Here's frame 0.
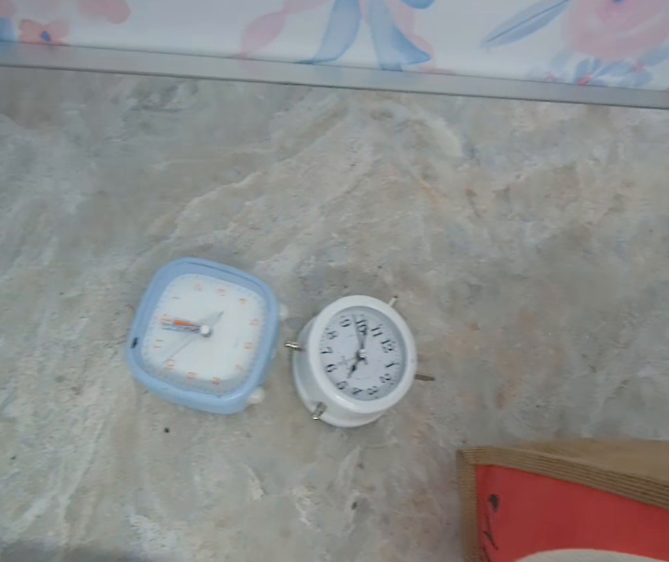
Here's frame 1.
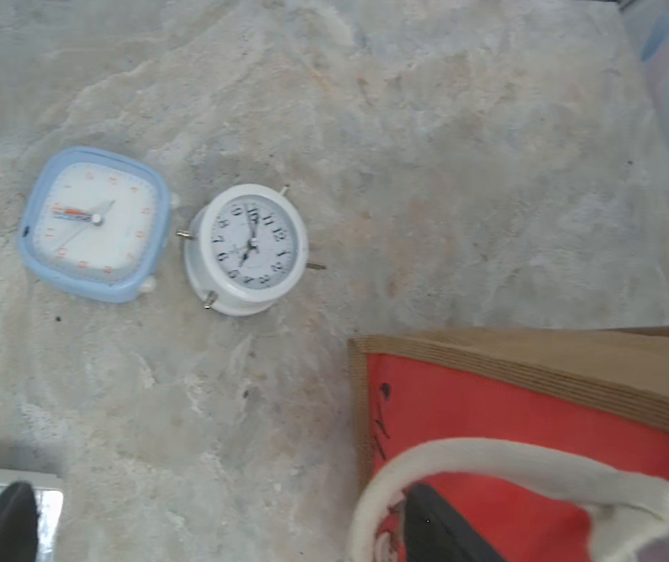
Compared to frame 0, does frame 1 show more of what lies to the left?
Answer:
no
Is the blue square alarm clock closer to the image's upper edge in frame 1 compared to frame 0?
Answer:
yes
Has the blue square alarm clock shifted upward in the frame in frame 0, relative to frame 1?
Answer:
no
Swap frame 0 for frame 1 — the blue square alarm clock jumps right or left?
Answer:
left
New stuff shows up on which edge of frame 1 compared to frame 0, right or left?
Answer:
right
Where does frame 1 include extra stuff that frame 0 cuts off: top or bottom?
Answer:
bottom
